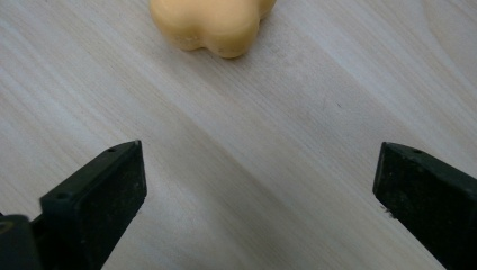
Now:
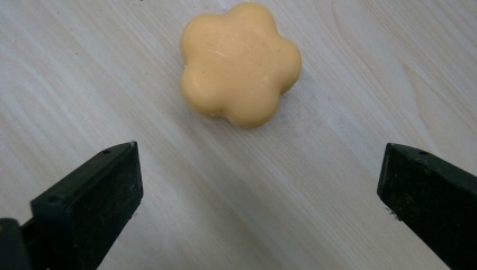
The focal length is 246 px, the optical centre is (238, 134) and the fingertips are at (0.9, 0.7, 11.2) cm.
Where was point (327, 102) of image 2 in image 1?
[320, 25]
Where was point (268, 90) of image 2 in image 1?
[243, 1]
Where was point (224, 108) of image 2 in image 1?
[197, 27]
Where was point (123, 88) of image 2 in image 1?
[97, 31]
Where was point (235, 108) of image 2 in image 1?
[209, 23]
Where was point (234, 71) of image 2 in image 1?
out of view
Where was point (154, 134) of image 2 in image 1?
[135, 77]
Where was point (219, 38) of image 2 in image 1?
out of view
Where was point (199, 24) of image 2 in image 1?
out of view
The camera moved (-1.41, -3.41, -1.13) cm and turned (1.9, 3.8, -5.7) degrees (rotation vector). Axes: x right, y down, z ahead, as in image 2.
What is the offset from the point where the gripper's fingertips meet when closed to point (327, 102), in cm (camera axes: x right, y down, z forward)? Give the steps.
In image 1: (320, 25)
Lens distortion: small
Corrected for the turn = (320, 25) rotated by (-1.9, -3.8, 5.7) degrees = (311, 44)
Shift in y = 44 - 102 = -58 px
Pixels from centre = 44 - 134 = -90 px
Depth = (focal length × move down - pixels from centre × move ahead) / shift = (246 × (-3.41) - (-90) × (-1.13)) / (-58) = (-838.86 - 101.7) / (-58) = -940.56 / (-58) = 16.2 cm
Right of the camera = (x - centre x) × depth / focal length = (327 - 238) × 16.2 / 246 = 5.9 cm
Down from the camera = (y - centre y) × depth / focal length = (102 - 134) × 16.2 / 246 = -2.1 cm
From the fingertips = (right, down, depth) - fingertips = (5.9, -2.1, 16.2) - (0.9, 0.7, 11.2) = (5.0, -2.8, 5.0) cm
Between the fingers? no
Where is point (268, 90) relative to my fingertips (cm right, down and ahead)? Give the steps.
In image 1: (243, 1)
Lens distortion: small
Corrected for the turn = (243, 1) rotated by (-1.9, -3.8, 5.7) degrees = (239, 12)
Shift in y = 12 - 90 = -78 px
Pixels from centre = 12 - 134 = -122 px
Depth = (focal length × move down - pixels from centre × move ahead) / shift = (246 × (-3.41) - (-122) × (-1.13)) / (-78) = (-838.86 - 137.86) / (-78) = -976.72 / (-78) = 12.5 cm
Right of the camera = (x - centre x) × depth / focal length = (268 - 238) × 12.5 / 246 = 1.5 cm
Down from the camera = (y - centre y) × depth / focal length = (90 - 134) × 12.5 / 246 = -2.2 cm
From the fingertips = (right, down, depth) - fingertips = (1.5, -2.2, 12.5) - (0.9, 0.7, 11.2) = (0.6, -2.9, 1.3) cm
Between the fingers? no
